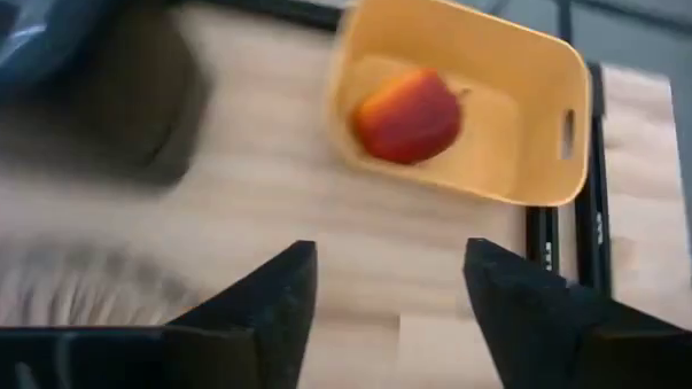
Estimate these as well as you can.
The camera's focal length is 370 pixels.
Input: I need to line up with the yellow bin at pixel [519, 125]. How far sideways? Use a full sentence.
Output: The lateral shift required before the jaws line up with the yellow bin at pixel [519, 125] is 5.6 inches to the right.
Input: Gripper-to-red fruit at pixel [407, 116] alignment offset, please. Use a full sentence.
Output: The gripper is lined up with the red fruit at pixel [407, 116] once it moves 1.0 inches to the right and 0.2 inches up.
Input: Would the yellow bin at pixel [519, 125] remain out ahead of the end effector after it moves 15 inches forward?
Output: No
